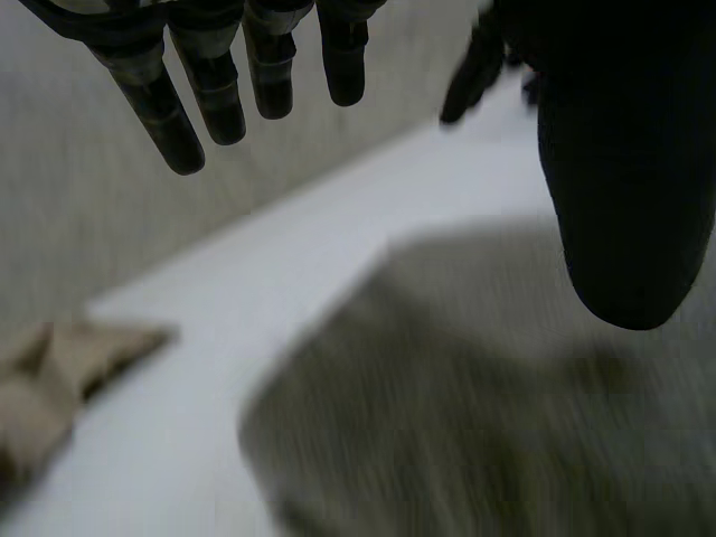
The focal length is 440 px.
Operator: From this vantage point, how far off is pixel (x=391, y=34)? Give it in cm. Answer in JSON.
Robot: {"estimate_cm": 73.4}
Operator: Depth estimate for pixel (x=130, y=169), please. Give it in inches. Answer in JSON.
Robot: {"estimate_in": 24.1}
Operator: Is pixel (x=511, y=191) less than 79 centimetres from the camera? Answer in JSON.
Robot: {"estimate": true}
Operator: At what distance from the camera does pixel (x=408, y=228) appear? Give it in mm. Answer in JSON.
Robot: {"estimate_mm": 409}
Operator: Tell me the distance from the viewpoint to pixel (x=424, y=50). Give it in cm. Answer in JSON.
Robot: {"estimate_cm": 76.9}
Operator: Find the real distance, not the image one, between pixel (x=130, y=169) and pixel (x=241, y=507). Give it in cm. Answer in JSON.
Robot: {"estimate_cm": 54.5}
